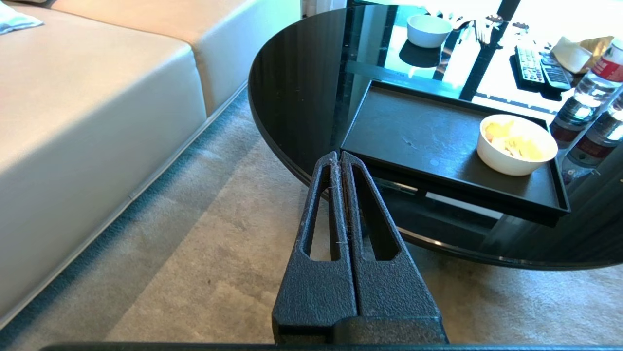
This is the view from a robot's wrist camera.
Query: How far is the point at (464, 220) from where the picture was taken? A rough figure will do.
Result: 47 centimeters.
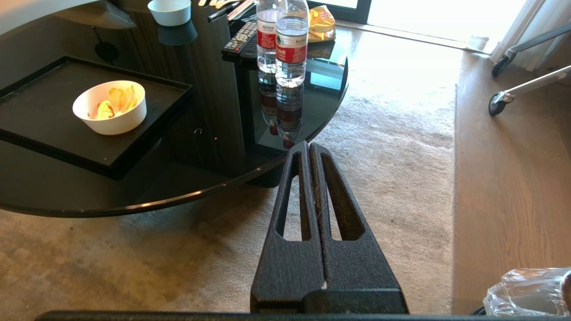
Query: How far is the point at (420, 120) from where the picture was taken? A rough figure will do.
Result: 126 centimeters.
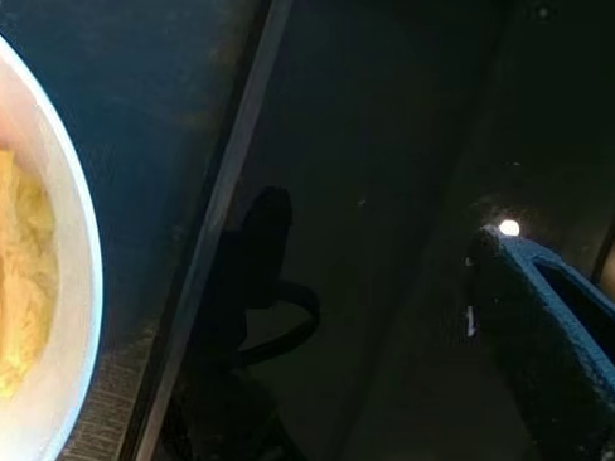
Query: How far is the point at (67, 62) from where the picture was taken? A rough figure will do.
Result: 18 centimeters.
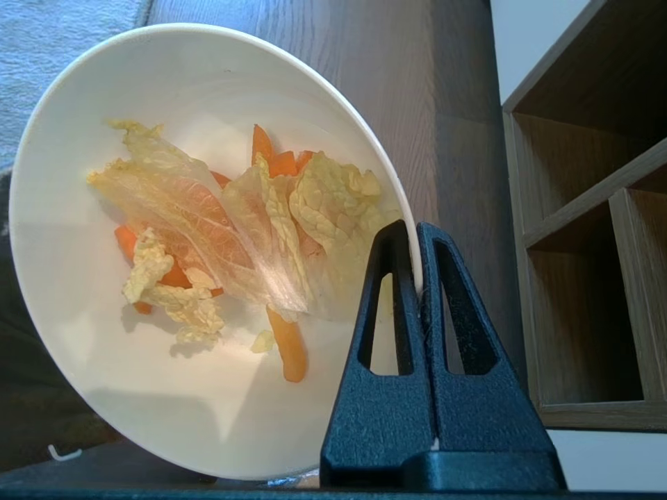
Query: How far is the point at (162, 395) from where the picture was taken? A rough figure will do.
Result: 15 centimeters.
